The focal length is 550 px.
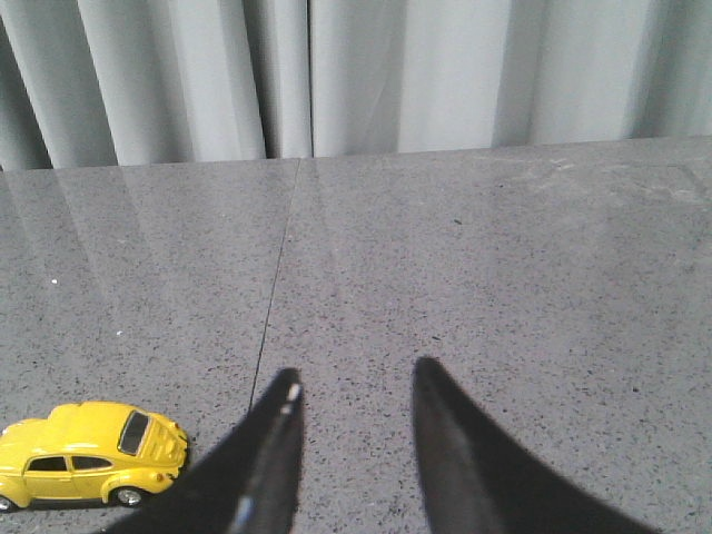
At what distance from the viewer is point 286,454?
8.8cm

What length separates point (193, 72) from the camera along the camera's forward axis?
2.109ft

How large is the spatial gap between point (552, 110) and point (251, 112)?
1.201 feet

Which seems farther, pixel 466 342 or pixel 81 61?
pixel 81 61

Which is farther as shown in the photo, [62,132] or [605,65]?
[62,132]

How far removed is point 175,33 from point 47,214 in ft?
0.80

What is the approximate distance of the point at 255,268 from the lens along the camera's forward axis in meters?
0.47

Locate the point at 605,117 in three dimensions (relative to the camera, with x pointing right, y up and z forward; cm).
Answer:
(30.4, 16.5, 66.4)

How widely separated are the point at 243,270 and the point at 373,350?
0.499 ft

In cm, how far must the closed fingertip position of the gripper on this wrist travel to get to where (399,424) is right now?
21.4

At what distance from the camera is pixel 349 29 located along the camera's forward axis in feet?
1.99

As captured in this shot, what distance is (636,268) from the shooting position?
442 mm

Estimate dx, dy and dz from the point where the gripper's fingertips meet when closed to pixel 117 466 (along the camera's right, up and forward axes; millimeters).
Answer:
(-120, -74, 159)

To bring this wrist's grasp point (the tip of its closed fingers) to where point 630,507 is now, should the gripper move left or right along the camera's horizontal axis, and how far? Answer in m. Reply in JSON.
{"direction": "right", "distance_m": 0.132}

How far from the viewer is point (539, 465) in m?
0.07

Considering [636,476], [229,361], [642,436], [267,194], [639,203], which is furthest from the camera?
[267,194]

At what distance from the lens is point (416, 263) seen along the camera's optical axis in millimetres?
465

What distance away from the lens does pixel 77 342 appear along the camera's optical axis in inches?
15.67

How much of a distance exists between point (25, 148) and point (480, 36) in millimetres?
583

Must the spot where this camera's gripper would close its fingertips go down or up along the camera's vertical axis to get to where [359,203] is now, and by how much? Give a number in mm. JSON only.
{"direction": "up", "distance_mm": 85}

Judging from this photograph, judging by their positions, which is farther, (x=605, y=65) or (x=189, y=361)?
(x=605, y=65)

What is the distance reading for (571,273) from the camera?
441 millimetres

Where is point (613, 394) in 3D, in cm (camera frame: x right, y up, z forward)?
(15.6, -8.4, 33.0)

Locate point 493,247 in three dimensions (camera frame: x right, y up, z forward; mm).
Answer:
(123, 6, 480)

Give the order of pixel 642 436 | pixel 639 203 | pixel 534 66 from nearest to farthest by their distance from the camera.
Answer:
pixel 642 436 < pixel 639 203 < pixel 534 66

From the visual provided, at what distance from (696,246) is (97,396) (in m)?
0.48

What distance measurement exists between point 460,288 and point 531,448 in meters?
0.15
